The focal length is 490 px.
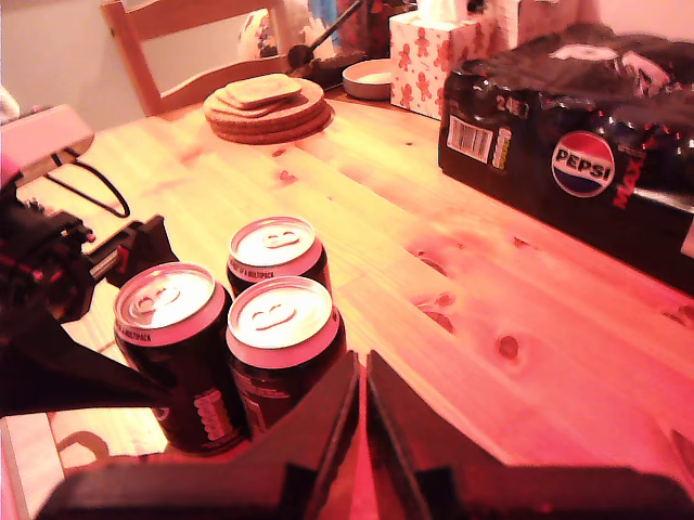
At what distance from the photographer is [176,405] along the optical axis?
10.98 inches

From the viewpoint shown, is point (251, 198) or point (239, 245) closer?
point (239, 245)

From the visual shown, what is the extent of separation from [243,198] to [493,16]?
0.426m

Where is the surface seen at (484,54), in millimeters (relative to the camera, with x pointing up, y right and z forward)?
(291, 182, 689)

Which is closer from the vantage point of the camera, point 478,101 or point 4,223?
point 4,223

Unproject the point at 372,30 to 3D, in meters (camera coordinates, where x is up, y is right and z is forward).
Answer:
(0.409, 0.032, 0.868)

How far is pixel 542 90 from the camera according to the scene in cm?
45.4

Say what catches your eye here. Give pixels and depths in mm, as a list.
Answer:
- gingerbread-print box [427,54]: 671 mm
- cans [281,346]: 237 mm
- chair [184,43]: 1768 mm
- dark shrink-wrapped Pepsi multipack [585,163]: 432 mm
- bowl [369,75]: 834 mm

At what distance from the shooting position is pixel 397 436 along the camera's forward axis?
0.087 m

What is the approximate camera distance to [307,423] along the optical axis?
0.297 ft

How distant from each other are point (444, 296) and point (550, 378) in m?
0.110

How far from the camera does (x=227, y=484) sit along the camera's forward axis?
0.055 meters

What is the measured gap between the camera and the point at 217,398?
28.3 centimetres

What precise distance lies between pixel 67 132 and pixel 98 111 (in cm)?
177.2

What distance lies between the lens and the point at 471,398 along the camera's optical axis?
0.339 m

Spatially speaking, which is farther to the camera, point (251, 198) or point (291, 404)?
point (251, 198)

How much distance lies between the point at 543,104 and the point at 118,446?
0.441 metres

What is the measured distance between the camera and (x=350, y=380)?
0.365ft
